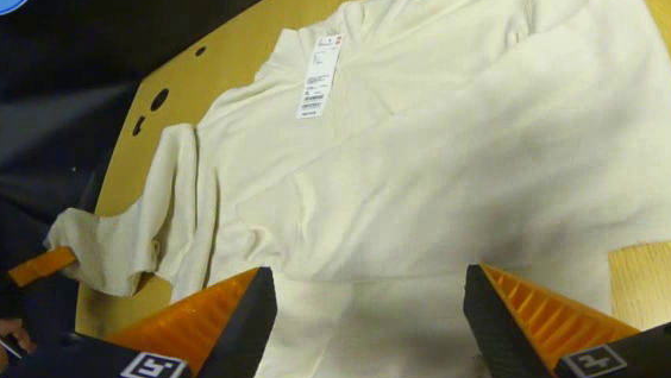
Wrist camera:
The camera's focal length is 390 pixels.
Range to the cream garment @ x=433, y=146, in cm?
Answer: Around 27.2 centimeters.
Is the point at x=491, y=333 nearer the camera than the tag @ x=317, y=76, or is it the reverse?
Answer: It's the point at x=491, y=333.
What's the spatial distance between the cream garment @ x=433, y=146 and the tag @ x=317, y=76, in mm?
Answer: They're about 189 millimeters apart.
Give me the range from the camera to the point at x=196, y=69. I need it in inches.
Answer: It's about 24.4 inches away.
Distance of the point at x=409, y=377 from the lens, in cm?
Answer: It's roughly 21.2 centimeters from the lens.
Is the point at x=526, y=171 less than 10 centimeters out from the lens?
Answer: no
